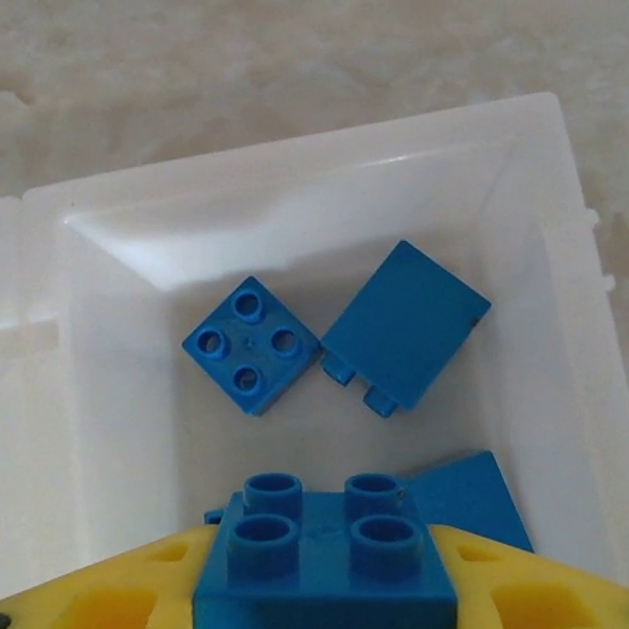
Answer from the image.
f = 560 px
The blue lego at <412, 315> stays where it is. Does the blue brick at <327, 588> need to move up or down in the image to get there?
up
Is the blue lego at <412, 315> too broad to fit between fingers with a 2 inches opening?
no
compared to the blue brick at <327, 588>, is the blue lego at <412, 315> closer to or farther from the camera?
farther
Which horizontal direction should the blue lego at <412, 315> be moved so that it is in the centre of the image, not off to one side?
left
